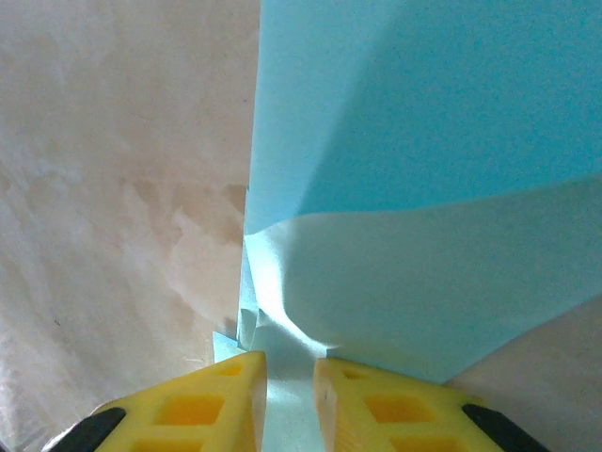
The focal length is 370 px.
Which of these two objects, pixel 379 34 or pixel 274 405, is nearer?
pixel 379 34

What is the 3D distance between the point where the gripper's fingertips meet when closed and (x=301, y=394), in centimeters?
1.0

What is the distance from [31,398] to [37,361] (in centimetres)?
5.4

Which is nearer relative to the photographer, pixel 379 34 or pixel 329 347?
pixel 379 34

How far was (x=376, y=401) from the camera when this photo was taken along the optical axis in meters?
0.068

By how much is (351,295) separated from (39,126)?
12.3 cm

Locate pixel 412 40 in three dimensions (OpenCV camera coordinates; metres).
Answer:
(0.018, -0.030, 0.058)

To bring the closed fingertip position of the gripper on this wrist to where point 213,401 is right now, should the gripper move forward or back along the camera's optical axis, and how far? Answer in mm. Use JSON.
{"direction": "back", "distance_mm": 24}

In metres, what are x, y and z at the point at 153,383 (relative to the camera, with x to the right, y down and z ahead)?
(-0.057, 0.059, 0.142)

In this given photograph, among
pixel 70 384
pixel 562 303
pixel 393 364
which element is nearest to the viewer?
pixel 562 303

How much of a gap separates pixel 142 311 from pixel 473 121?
0.118 meters

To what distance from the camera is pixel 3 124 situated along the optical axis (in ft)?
0.461

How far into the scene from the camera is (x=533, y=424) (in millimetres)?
67

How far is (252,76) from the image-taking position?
2.98 inches

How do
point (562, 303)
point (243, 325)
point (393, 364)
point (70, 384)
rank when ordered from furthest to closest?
1. point (70, 384)
2. point (243, 325)
3. point (393, 364)
4. point (562, 303)

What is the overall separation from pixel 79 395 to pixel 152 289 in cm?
11.7

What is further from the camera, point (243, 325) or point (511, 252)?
point (243, 325)

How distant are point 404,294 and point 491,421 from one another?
0.025 meters

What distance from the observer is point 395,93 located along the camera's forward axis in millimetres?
62

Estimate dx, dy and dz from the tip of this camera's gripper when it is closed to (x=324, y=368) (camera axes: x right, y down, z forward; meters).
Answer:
(0.005, -0.004, -0.009)

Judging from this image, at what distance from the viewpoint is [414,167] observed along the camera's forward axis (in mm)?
64

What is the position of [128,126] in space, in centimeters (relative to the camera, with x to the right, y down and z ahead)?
(-4.8, -2.9, 10.2)

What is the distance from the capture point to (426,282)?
0.229ft

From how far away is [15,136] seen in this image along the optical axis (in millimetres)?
138

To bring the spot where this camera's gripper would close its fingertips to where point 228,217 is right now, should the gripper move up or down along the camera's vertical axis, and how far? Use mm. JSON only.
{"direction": "up", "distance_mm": 38}

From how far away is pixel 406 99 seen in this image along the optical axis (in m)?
0.061
